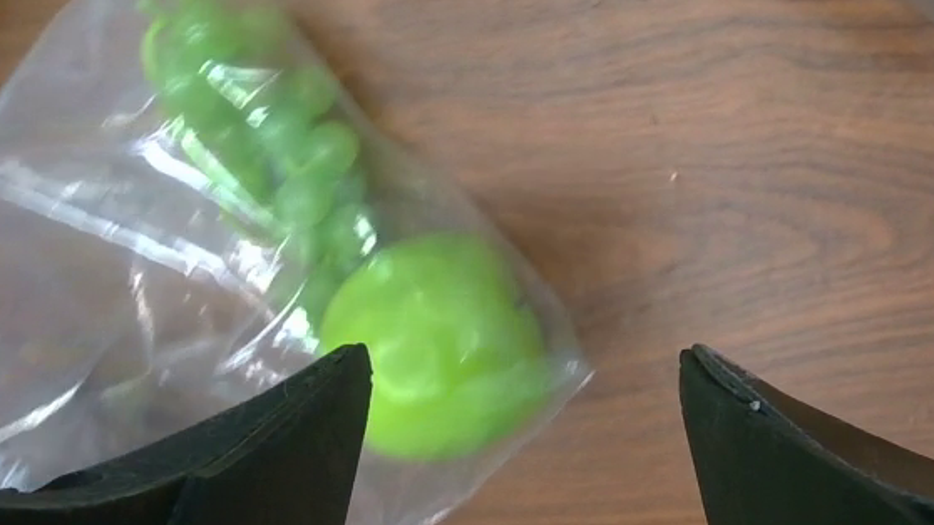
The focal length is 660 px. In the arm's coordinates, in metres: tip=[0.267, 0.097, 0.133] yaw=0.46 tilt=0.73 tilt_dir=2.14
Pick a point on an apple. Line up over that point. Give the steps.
Apple: pixel (431, 343)
Spot straight below the gripper: (554, 276)
Error right in the image ~ -0.035 m
Error up in the image ~ -0.013 m
Image right, in the arm's axes = (cos(yaw), sin(yaw)) = (cos(0.46), sin(0.46)) = (0.896, 0.444)
Image up, in the arm's axes = (-sin(yaw), cos(yaw)) = (-0.444, 0.896)
Move = error right * image right + error up * image up = -0.035 * (0.896, 0.444) + (-0.013) * (-0.444, 0.896) = (-0.026, -0.027) m
Goal = tip + move = (0.267, 0.097) + (-0.026, -0.027) = (0.241, 0.070) m
Distance to move = sqrt((-0.026)**2 + (-0.027)**2) = 0.037 m
Lined up already (within 0.02 m)? 0.037 >= 0.02, so no
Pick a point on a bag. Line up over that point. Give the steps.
Bag: pixel (112, 234)
Spot straight below the gripper: (554, 276)
Error right in the image ~ -0.193 m
Error up in the image ~ 0.016 m
Image right, in the arm's axes = (cos(yaw), sin(yaw)) = (cos(0.46), sin(0.46)) = (0.896, 0.444)
Image up, in the arm's axes = (-sin(yaw), cos(yaw)) = (-0.444, 0.896)
Move = error right * image right + error up * image up = -0.193 * (0.896, 0.444) + 0.016 * (-0.444, 0.896) = (-0.180, -0.071) m
Goal = tip + move = (0.267, 0.097) + (-0.180, -0.071) = (0.087, 0.026) m
Distance to move = sqrt((-0.180)**2 + (-0.071)**2) = 0.193 m
Lined up already (within 0.02 m)? 0.193 >= 0.02, so no
